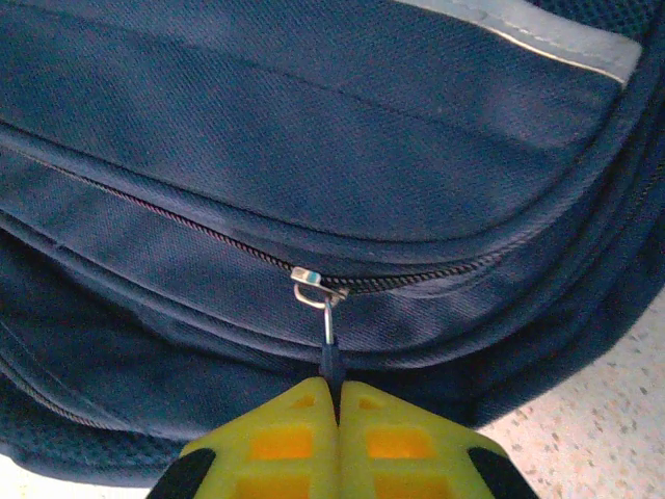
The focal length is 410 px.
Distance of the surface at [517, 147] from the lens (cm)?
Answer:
roughly 8.6 cm
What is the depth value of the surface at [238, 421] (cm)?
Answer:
roughly 7.2 cm
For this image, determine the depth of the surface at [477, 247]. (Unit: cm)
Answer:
roughly 8.8 cm
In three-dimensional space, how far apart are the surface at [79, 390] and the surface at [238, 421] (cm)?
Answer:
roughly 6.8 cm
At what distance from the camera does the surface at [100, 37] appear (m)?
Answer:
roughly 0.090 m
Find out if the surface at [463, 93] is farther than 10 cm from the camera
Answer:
no
